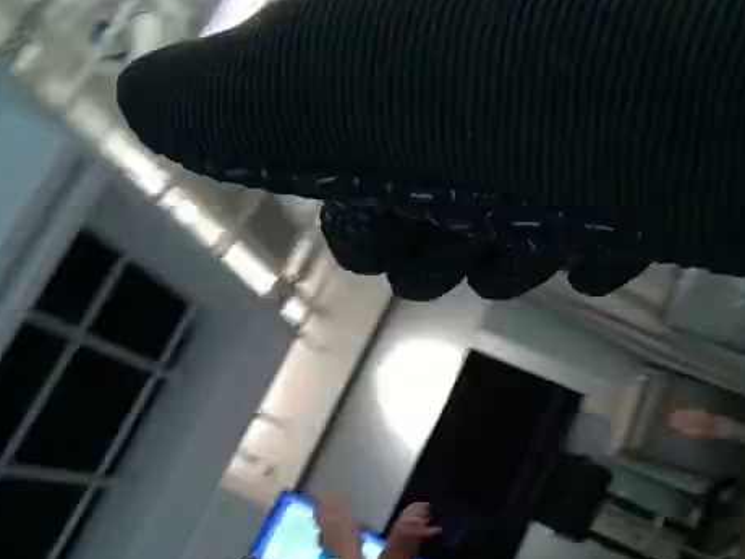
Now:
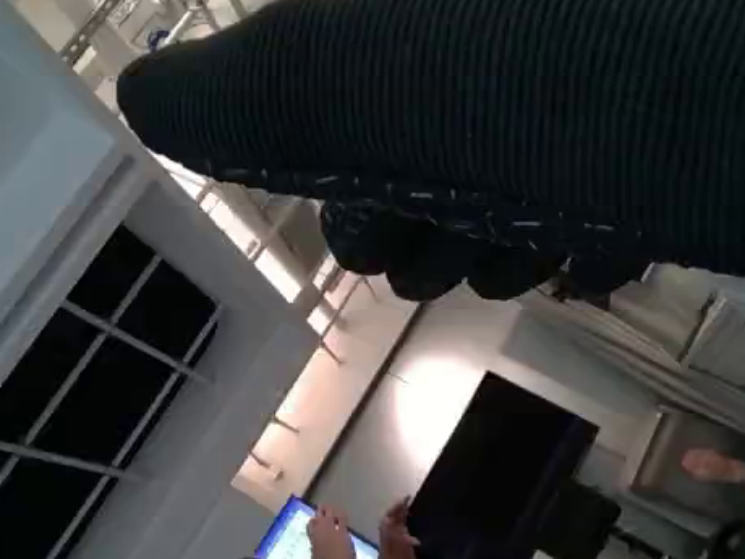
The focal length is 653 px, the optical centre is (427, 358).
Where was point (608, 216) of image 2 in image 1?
on the gripper
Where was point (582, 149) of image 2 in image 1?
on the gripper
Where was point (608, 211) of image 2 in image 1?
on the gripper
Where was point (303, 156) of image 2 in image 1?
on the gripper
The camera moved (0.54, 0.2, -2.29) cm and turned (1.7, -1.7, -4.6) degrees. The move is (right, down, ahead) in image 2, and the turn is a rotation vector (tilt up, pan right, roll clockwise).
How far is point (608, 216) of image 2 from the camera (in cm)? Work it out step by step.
Same point in image 1: it moves with the camera, so can't triangulate
Depth: about 6.7 cm
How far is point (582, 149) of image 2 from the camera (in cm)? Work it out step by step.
Same point in image 1: it moves with the camera, so can't triangulate
Depth: about 6.5 cm
